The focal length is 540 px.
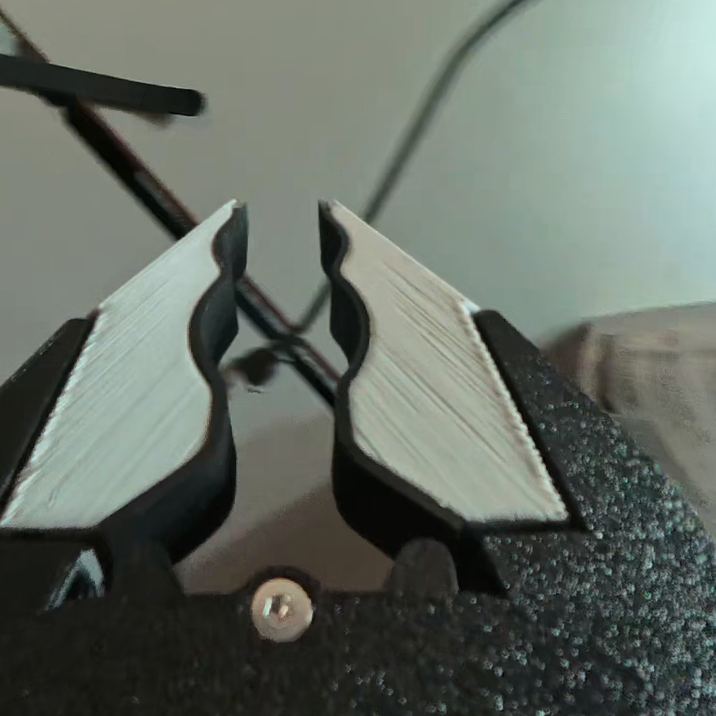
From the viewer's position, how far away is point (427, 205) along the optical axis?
1.251ft

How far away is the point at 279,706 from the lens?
5.1cm

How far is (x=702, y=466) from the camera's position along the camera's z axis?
37.7cm

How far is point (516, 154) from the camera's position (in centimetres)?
40.5

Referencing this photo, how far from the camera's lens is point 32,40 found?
0.285 m

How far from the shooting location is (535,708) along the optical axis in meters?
0.054

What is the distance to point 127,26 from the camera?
0.998 feet

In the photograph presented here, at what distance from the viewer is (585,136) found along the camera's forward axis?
0.425 meters

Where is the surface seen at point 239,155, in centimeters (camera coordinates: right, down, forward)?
(-7.9, -13.8, 33.4)

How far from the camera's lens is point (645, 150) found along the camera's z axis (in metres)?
0.444

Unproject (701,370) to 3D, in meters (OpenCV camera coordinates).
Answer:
(0.187, -0.001, 0.338)
